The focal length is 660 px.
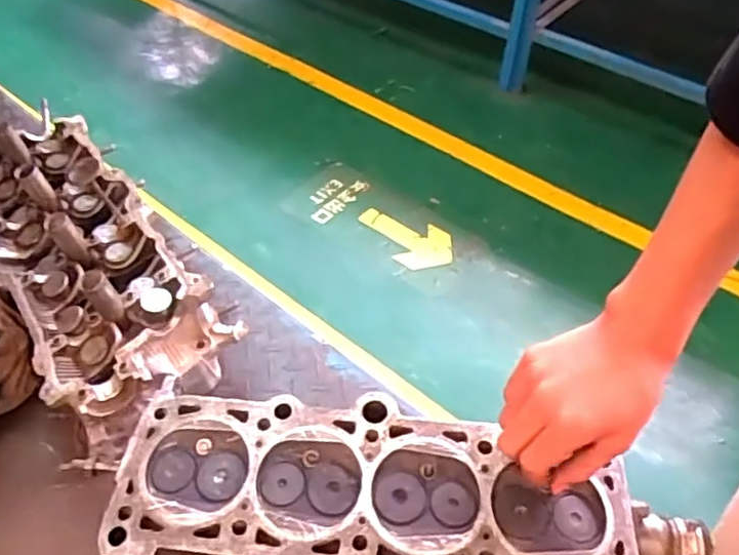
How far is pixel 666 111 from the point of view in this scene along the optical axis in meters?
2.055

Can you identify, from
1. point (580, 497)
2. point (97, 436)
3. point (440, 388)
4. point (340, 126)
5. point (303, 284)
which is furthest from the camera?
point (340, 126)

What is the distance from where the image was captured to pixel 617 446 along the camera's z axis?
47.5 cm

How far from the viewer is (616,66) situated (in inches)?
78.37

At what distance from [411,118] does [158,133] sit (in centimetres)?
84.2

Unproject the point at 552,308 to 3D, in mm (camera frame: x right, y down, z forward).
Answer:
(469, 77, 1721)

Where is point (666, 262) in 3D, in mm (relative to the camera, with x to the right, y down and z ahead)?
(203, -11, 461)

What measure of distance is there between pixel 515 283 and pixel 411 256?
0.290 meters

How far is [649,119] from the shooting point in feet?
6.791

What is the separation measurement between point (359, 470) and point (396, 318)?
120.7 centimetres

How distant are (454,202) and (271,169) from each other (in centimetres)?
57.3

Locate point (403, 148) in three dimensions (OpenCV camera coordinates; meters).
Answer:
(0.109, -0.420, 2.125)

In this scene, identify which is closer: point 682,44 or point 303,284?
point 303,284

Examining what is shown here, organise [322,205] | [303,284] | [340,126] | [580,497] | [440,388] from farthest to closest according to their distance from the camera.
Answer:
[340,126] > [322,205] > [303,284] > [440,388] > [580,497]

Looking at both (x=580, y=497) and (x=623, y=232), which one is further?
(x=623, y=232)

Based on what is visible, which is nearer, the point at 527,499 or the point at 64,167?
the point at 527,499

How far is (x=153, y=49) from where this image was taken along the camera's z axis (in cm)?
230.8

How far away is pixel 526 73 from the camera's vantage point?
2.309 metres

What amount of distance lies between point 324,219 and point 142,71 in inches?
35.87

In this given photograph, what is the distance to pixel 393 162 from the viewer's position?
6.832 feet

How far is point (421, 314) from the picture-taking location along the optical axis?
5.701ft

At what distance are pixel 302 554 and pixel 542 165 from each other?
5.852 feet

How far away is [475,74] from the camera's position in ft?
7.621
